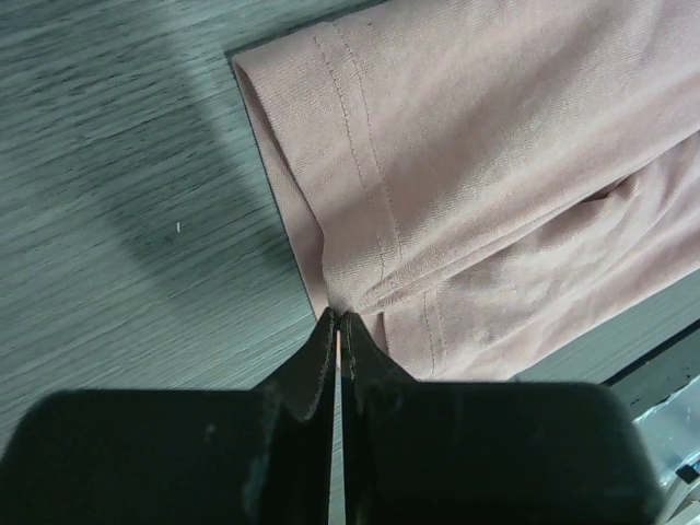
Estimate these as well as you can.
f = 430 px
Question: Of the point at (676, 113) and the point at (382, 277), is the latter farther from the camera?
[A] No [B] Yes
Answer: A

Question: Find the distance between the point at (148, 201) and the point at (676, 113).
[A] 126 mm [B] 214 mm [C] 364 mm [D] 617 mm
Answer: B

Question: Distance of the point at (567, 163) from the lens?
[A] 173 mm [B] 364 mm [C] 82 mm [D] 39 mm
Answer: A

